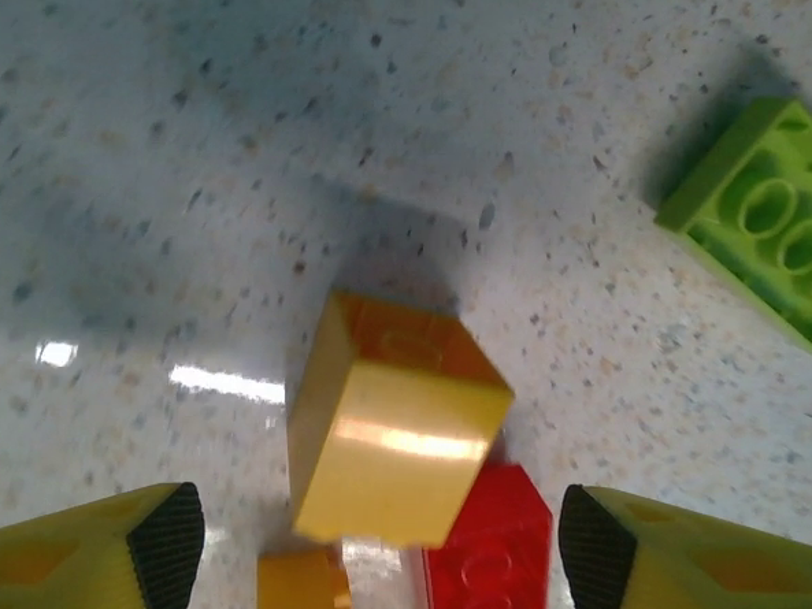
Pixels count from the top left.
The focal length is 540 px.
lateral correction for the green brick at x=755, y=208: Right
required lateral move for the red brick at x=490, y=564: Right
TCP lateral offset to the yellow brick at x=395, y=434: Right: 0.2 centimeters
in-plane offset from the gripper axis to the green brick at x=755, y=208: Right: 8.0 centimeters, up: 4.2 centimeters
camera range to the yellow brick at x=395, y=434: 9.4 centimeters
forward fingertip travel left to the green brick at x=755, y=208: 4.6 centimeters
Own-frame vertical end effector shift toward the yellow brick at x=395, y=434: Up
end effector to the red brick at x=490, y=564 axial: 1.9 centimeters
